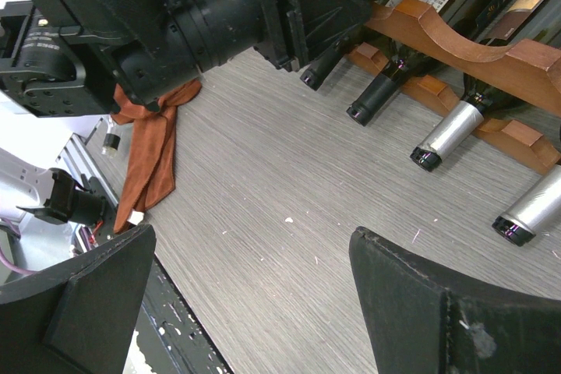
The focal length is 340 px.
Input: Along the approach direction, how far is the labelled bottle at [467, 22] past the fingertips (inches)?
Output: About 9.6 inches
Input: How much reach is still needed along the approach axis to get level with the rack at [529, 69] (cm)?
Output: About 10.7 centimetres
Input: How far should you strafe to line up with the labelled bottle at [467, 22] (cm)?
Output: Right: 20.5 centimetres
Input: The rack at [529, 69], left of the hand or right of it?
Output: Right
